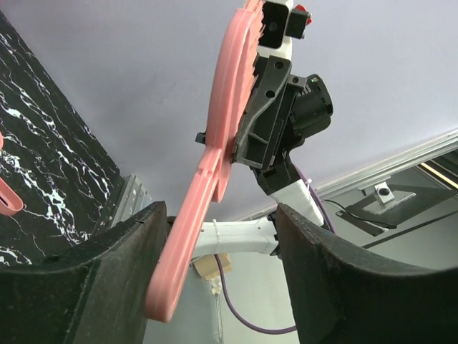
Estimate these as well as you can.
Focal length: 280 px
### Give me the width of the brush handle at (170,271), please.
1.1 centimetres

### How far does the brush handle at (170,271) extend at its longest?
7.8 centimetres

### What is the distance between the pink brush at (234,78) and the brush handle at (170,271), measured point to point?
8.7 centimetres

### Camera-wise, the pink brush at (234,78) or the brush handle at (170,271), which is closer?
The brush handle

